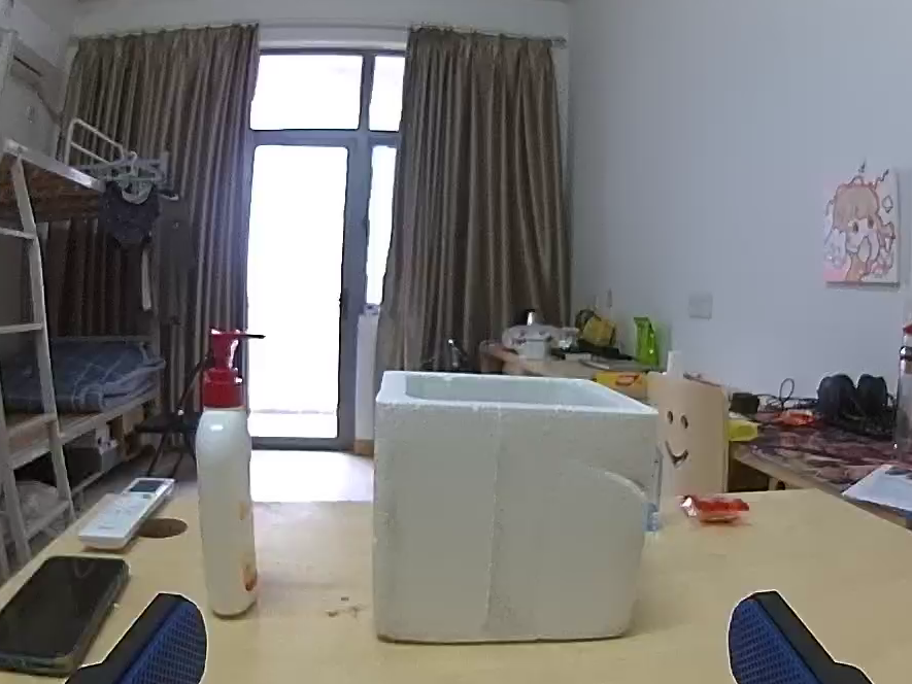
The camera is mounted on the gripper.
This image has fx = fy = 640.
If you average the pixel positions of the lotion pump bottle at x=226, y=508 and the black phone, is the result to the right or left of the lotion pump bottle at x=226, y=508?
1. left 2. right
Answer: 1.
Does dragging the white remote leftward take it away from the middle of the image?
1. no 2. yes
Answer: 2.
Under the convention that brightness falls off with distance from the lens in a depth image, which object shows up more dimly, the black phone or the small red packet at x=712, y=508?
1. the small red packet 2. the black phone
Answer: 1.
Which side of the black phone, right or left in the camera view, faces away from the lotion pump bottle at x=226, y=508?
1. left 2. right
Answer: 1.
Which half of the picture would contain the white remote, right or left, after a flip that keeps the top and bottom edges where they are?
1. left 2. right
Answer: 2.
